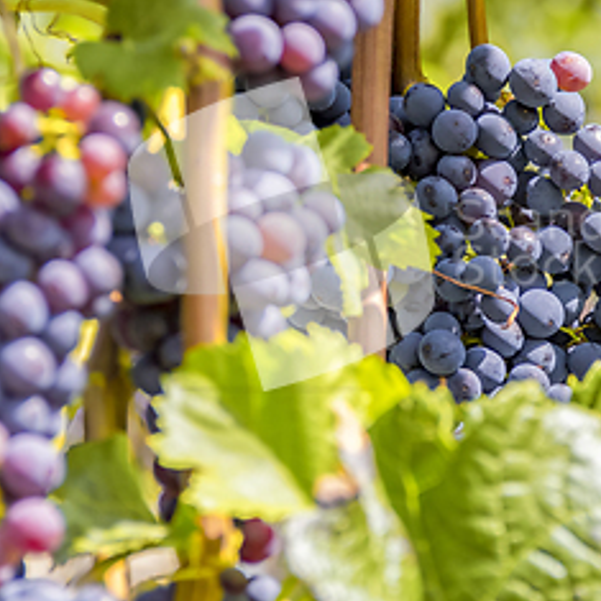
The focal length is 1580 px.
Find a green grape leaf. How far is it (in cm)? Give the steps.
Position in the image: (267, 418)
Opposite edges: (164, 464), (387, 364)
Size in pixels = √((387 − 164)² + (464 − 364)²) = 244 px
Real size ≈ 8.1 cm
Depth = focal length × real size ÷ size in pixels = 1580 × 8.1 ÷ 244 = 52.5 cm
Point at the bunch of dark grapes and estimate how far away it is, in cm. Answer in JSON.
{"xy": [19, 315], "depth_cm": 50.1}
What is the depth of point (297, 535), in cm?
51.3
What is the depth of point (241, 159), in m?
0.559
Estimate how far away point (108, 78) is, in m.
0.513
